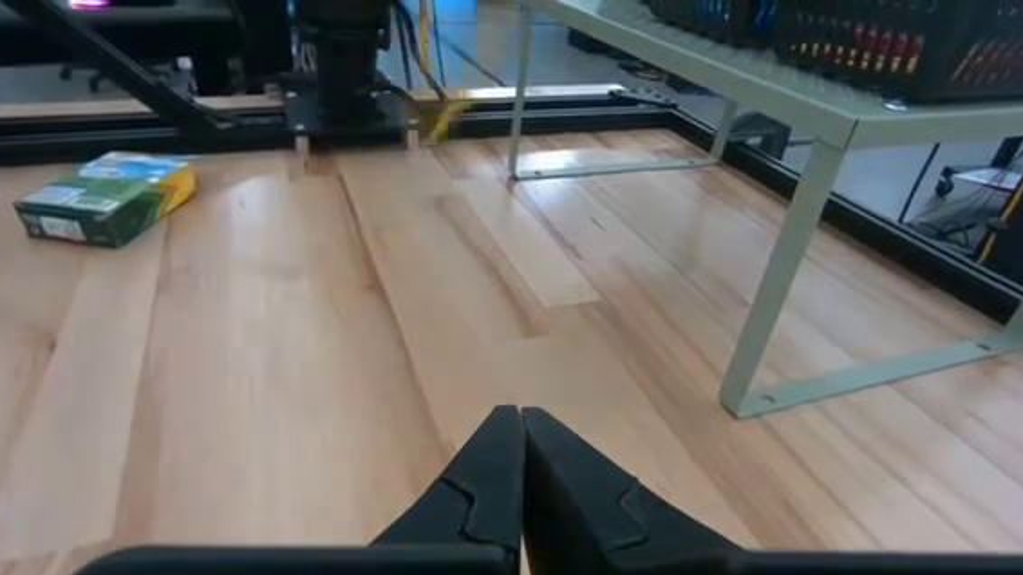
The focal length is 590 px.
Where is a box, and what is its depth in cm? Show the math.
Pixel: (98, 207)
Edges: (42, 237), (186, 161)
Size in the image = √((186 − 42)² + (237 − 161)²) = 163 px
Actual size ≈ 11.3 cm
Depth = focal length × actual size ÷ size in the image = 590 × 11.3 ÷ 163 = 40.9 cm
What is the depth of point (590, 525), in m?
0.063
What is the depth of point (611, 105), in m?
0.681
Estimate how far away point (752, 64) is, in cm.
27.9
